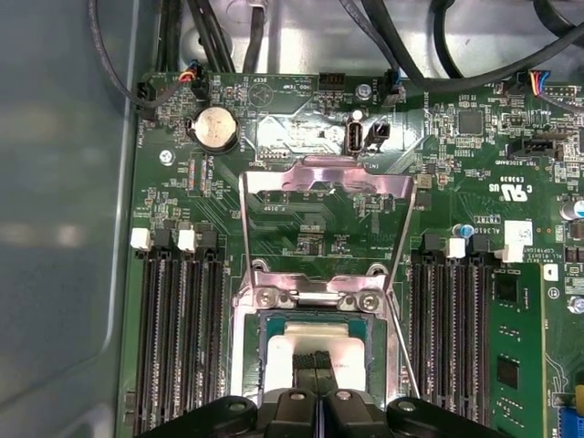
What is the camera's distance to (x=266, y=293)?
0.16m

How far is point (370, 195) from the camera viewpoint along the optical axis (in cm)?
16.7

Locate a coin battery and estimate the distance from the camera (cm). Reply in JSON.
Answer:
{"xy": [213, 127], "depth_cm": 17.1}

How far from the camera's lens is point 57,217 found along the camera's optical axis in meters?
0.13

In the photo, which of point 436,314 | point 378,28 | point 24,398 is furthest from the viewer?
point 436,314

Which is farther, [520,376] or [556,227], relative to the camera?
[556,227]

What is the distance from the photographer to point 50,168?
0.12 metres

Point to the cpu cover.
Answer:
(322,176)

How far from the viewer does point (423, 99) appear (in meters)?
0.18

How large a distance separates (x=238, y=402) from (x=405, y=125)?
0.14 meters

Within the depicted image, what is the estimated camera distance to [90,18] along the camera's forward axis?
0.14m

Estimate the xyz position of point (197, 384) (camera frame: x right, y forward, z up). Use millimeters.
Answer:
(-42, 164, -74)

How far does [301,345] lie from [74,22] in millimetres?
155

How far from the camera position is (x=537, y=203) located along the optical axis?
0.17 metres

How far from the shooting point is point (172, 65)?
194 mm

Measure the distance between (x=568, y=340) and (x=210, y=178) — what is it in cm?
18.3

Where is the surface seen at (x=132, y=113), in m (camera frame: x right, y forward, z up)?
(-0.076, 0.174, 0.053)

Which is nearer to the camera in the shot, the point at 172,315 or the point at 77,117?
the point at 77,117

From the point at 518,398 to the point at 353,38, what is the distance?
0.608ft

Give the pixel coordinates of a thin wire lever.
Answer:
(405, 353)
